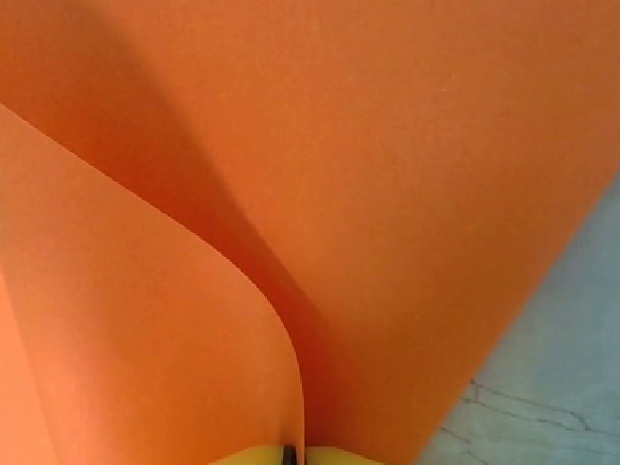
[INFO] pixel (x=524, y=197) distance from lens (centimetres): 7.2
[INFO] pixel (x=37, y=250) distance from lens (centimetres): 10.0
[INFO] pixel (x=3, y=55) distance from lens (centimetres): 9.5
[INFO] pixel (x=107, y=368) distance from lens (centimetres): 9.9
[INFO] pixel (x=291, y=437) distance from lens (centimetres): 8.9
